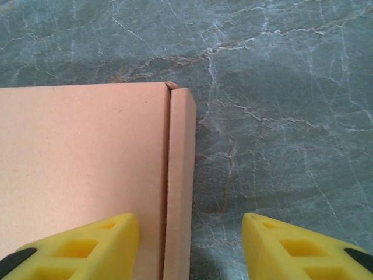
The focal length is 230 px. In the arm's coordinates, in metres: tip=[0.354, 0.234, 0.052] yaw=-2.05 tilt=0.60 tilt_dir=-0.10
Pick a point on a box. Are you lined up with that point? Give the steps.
Box: at (82, 163)
Where the gripper would land if lowered vertically: (195, 217)
Offset right in the image ~ -0.049 m
Offset up in the image ~ 0.024 m
Image right, in the arm's axes = (cos(yaw), sin(yaw)) = (cos(-2.05), sin(-2.05)) = (-0.461, -0.887)
Image up, in the arm's axes = (-sin(yaw), cos(yaw)) = (0.887, -0.461)
Move = offset right * image right + offset up * image up = -0.049 * (-0.461, -0.887) + 0.024 * (0.887, -0.461) = (0.044, 0.032) m
Target = tip + move = (0.354, 0.234) + (0.044, 0.032) = (0.398, 0.266) m
Length of the move = sqrt(0.044**2 + 0.032**2) = 0.054 m
Lined up (within 0.02 m)? 0.054 >= 0.02, so no
